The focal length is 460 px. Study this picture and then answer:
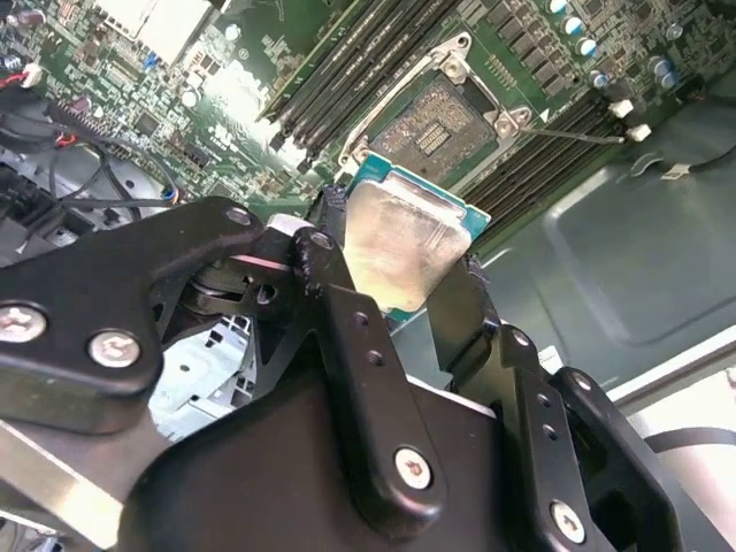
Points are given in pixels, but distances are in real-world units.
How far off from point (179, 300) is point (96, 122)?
0.24 m

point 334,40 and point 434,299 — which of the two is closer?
point 434,299

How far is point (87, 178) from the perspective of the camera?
29.5cm

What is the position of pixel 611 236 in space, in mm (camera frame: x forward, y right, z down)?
(253, 137, -21)

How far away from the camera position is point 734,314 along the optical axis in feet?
0.58

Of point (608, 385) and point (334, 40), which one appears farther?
point (334, 40)

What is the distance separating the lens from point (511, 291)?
11.23 inches

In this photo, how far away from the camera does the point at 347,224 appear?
0.467 feet

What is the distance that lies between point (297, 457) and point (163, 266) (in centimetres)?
4.0

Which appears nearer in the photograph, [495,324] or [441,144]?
[495,324]

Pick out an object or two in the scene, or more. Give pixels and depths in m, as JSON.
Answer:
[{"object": "thin metal lever", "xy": [589, 138], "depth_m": 0.272}]

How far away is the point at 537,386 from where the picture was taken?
96mm

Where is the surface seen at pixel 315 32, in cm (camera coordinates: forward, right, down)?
(24.4, -2.7, -13.0)

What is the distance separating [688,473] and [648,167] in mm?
211

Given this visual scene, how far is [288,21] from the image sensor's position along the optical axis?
241 millimetres

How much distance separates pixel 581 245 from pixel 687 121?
9.0 cm

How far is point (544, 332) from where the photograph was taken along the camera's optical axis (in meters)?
0.24

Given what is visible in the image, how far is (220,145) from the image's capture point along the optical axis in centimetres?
28.2
